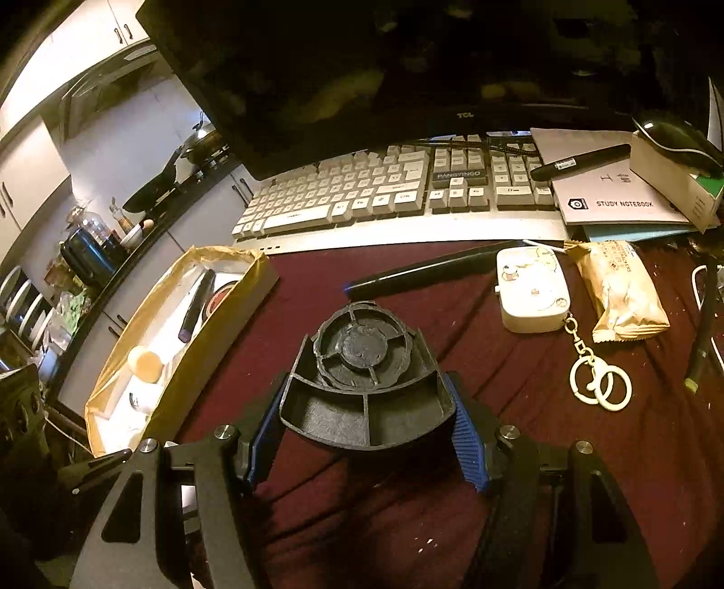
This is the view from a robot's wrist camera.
camera depth of the keyboard located at [385, 195]: 24.9 centimetres
greater camera distance (pixel [437, 143], pixel [412, 526]): pixel [437, 143]
distance from pixel [437, 143] to the keyboard located at [385, 195]: 9.2 centimetres
camera range to pixel [328, 397]: 9.8 centimetres
camera-to-pixel [512, 132] distance: 23.4 centimetres
